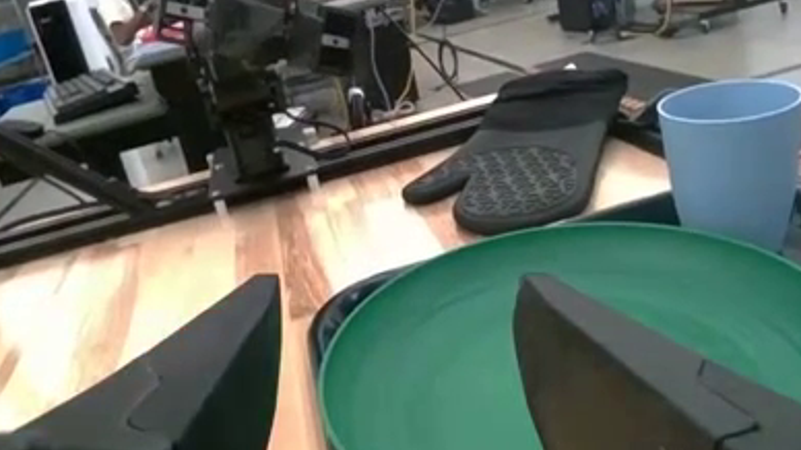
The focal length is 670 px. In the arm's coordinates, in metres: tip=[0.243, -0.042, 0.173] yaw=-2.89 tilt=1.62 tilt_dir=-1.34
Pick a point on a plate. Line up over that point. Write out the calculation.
Plate: pixel (422, 401)
Where the gripper would land: below the picture
Gap right in the picture ≈ 0.000 m
Gap up in the picture ≈ 0.217 m
Picture right, in the arm's axes = (cos(yaw), sin(yaw)) = (cos(-2.89), sin(-2.89)) = (-0.969, -0.249)
Picture up, in the arm's axes = (-sin(yaw), cos(yaw)) = (0.249, -0.969)
Move = gap right × picture right + gap up × picture up = 0.000 × (-0.969, -0.249) + 0.217 × (0.249, -0.969) = (0.054, -0.210) m
Goal = tip + move = (0.243, -0.042) + (0.054, -0.210) = (0.297, -0.252) m
Distance to move = √(0.054² + (-0.210)²) = 0.217 m
Lined up to begin with (within 0.02 m)? 0.217 ≥ 0.02, so no
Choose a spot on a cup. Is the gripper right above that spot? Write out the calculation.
Cup: pixel (702, 122)
Where the gripper would land: below the picture
Gap right in the picture ≈ 0.198 m
Gap up in the picture ≈ 0.287 m
Picture right, in the arm's axes = (cos(yaw), sin(yaw)) = (cos(-2.89), sin(-2.89)) = (-0.969, -0.249)
Picture up, in the arm's axes = (-sin(yaw), cos(yaw)) = (0.249, -0.969)
Move = gap right × picture right + gap up × picture up = 0.198 × (-0.969, -0.249) + 0.287 × (0.249, -0.969) = (-0.120, -0.327) m
Goal = tip + move = (0.243, -0.042) + (-0.120, -0.327) = (0.123, -0.369) m
Distance to move = √((-0.120)² + (-0.327)²) = 0.348 m
Lined up (within 0.02 m)? 0.348 ≥ 0.02, so no
